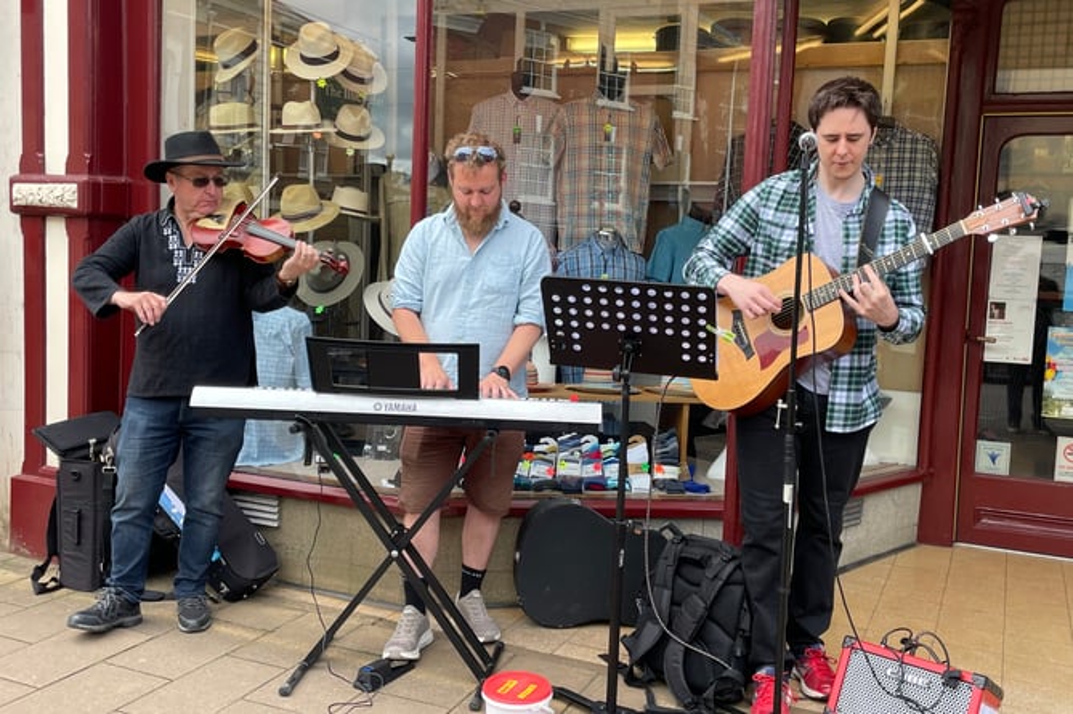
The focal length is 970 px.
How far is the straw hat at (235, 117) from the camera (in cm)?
489.5
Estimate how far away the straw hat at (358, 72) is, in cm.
477.0
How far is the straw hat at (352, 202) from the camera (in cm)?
482.0
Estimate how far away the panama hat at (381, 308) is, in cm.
468.0
